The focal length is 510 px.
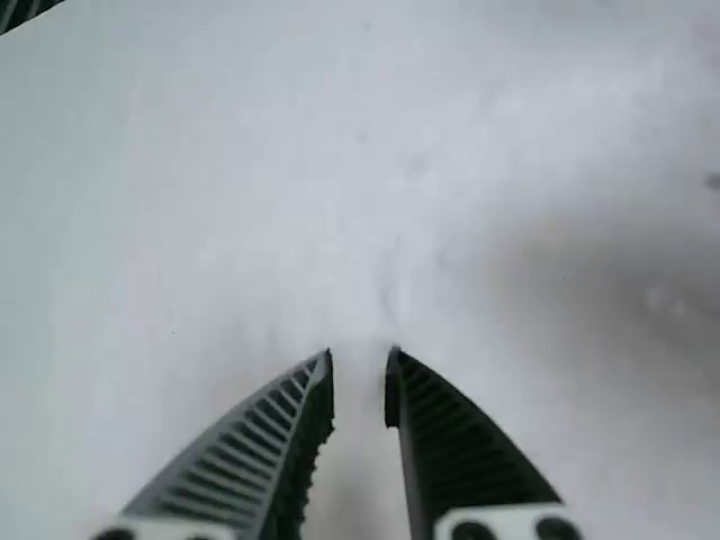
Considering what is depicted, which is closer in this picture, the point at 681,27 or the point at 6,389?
the point at 681,27

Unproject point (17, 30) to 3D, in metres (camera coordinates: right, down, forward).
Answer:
(-0.295, -0.207, 0.436)

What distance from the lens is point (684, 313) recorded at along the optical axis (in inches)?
5.32

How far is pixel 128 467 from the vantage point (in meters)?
0.20

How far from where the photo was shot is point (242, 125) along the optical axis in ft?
0.81

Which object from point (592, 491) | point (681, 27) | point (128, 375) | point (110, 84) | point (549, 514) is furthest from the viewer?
point (110, 84)

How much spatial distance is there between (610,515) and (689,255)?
72 mm

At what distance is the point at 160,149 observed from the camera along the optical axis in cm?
26.9

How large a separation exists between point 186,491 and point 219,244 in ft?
0.48

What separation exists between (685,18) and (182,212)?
0.694 ft

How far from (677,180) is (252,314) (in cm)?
15.0

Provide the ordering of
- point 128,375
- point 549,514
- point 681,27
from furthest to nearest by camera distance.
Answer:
point 128,375
point 681,27
point 549,514

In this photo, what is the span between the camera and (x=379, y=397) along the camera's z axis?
0.16m

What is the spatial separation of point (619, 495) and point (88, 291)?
0.773 ft

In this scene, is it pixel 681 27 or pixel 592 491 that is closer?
pixel 592 491

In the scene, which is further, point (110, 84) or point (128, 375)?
point (110, 84)

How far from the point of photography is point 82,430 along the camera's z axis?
21.6cm

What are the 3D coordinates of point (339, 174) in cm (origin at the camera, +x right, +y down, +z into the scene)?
(-0.8, -3.9, 20.6)

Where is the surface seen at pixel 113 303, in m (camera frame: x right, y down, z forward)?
(-0.115, 0.015, 0.237)

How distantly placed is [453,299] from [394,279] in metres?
0.02

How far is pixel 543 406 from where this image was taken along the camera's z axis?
0.14 metres

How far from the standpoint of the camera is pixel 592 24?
0.18 metres

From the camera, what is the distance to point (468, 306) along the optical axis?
16.2cm
